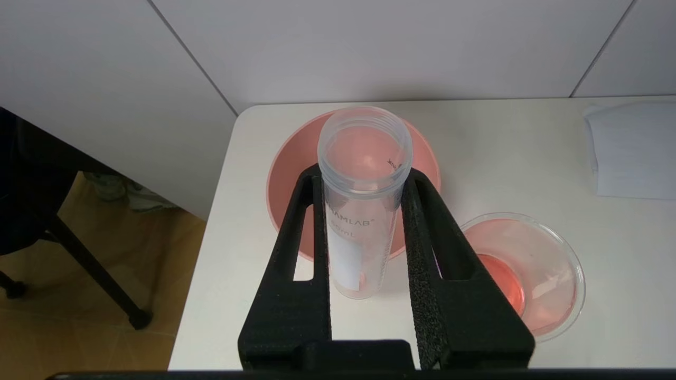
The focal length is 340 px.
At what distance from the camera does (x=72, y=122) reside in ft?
1.796

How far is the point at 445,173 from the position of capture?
0.357 metres

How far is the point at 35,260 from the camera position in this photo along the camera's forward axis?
1.396 m

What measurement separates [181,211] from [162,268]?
0.220 m

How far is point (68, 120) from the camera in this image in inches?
21.27

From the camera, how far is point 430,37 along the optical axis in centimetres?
31.2

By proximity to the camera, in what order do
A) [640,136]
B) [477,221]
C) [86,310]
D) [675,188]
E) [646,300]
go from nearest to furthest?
1. [477,221]
2. [646,300]
3. [675,188]
4. [640,136]
5. [86,310]

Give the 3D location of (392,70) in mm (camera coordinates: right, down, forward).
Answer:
(61, -123, 358)

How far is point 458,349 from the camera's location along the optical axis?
0.064m

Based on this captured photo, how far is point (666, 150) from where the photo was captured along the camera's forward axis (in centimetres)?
31.6

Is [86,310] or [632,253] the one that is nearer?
[632,253]

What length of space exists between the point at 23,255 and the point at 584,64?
1945 mm

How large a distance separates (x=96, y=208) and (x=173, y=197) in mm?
778

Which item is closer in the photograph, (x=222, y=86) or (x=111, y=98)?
(x=222, y=86)

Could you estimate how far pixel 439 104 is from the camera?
392mm

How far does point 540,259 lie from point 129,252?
4.604ft

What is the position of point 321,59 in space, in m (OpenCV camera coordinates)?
(-0.014, -0.133, 0.354)

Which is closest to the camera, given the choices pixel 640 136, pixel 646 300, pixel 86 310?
pixel 646 300

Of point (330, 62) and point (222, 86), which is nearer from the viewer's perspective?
point (330, 62)

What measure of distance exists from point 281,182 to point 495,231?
0.612ft

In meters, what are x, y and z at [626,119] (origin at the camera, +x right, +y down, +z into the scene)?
(0.289, -0.067, 0.334)

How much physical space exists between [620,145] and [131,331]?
138.5 cm

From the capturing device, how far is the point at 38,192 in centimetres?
83.9
